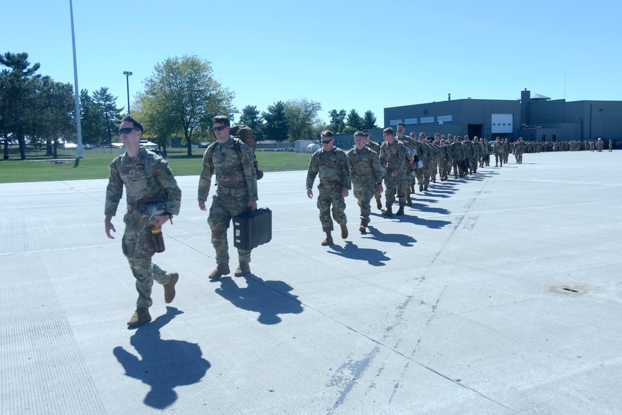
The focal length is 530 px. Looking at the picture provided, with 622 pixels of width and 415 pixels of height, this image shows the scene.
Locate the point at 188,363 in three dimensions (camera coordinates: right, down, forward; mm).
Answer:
(-968, 1230, 4199)

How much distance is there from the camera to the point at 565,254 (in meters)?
7.82

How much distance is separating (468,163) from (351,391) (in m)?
22.7

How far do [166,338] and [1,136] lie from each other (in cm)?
6834

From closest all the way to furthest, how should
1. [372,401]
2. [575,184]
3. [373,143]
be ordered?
1. [372,401]
2. [373,143]
3. [575,184]

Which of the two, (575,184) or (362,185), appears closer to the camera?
(362,185)

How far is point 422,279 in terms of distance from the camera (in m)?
6.59

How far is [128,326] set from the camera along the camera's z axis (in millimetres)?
5066

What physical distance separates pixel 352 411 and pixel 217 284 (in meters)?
3.41

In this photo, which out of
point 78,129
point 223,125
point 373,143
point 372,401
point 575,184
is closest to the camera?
point 372,401

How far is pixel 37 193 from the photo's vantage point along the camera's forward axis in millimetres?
18328

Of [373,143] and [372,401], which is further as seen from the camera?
[373,143]

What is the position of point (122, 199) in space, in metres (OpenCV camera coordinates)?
(-5.34, -0.23, 15.12)

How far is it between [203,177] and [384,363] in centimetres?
379

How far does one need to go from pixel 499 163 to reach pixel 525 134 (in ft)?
146

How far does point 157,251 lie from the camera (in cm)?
509

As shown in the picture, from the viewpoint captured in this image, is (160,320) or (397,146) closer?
(160,320)

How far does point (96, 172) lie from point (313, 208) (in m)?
22.8

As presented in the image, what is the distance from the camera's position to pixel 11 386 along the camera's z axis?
3846 millimetres

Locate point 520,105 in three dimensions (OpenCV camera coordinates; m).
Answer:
(30.95, -15.08, 78.81)

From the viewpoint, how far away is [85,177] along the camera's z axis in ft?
89.5

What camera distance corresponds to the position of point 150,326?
199 inches

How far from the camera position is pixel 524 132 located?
78.2 meters
